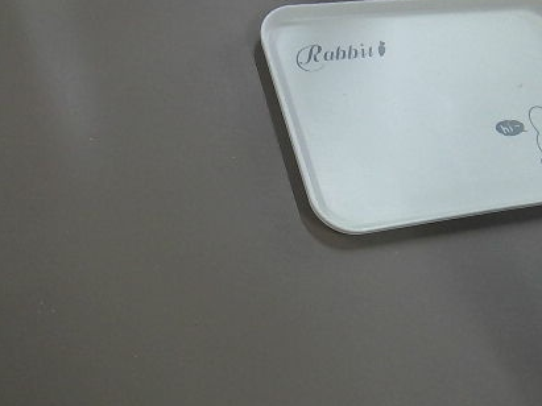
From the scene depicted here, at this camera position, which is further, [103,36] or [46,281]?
[103,36]

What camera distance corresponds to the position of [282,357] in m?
0.41

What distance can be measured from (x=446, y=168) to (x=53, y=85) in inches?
12.66

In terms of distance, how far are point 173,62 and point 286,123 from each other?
107 millimetres

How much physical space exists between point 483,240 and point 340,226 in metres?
0.12

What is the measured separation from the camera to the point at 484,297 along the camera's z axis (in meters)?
0.47

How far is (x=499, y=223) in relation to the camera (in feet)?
1.64

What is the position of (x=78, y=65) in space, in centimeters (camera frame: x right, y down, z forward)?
(-15.3, -10.9, 49.1)

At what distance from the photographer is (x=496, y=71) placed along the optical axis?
577 mm

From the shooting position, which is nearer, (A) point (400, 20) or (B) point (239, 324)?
(B) point (239, 324)

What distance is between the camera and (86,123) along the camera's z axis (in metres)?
0.47

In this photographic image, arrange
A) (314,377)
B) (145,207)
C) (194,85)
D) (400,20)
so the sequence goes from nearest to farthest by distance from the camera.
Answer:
(314,377)
(145,207)
(194,85)
(400,20)

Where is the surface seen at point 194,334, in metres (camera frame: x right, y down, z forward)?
(-0.052, 0.089, 0.408)

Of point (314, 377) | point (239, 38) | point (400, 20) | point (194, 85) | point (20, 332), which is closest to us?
point (20, 332)

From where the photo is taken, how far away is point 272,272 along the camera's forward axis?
44.1 cm

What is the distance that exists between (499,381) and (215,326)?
0.677 feet

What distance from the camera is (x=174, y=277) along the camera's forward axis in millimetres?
424

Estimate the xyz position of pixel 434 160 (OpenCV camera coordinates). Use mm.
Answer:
(135, -35, 515)

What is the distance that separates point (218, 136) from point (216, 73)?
0.205 ft

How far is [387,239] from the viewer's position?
0.47 m

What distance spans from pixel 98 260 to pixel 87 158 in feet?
0.27

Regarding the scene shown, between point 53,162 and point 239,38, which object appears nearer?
point 53,162

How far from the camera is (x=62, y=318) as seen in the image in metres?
0.40
